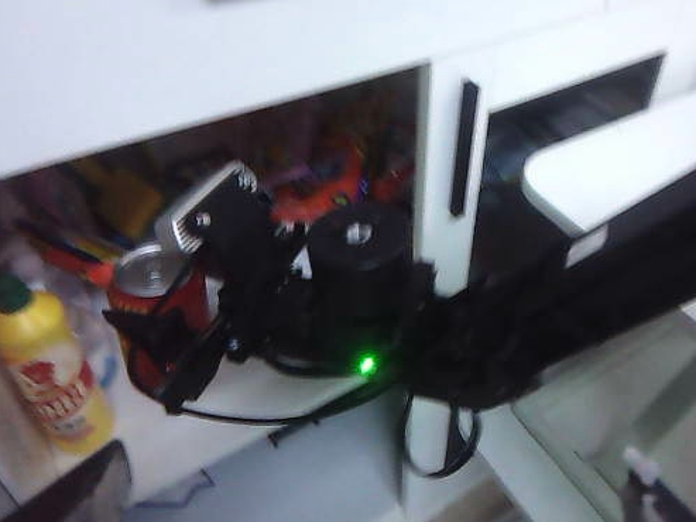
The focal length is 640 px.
Along the approach axis, how far is the can @ 172,302 ahead of the jaws, in centimetres? Round it.
Answer: Estimated 28 cm.
How much lateral travel brings the tool tip in line with the can @ 172,302, in centimetres? Round it.
Answer: It comes to 17 cm to the left.
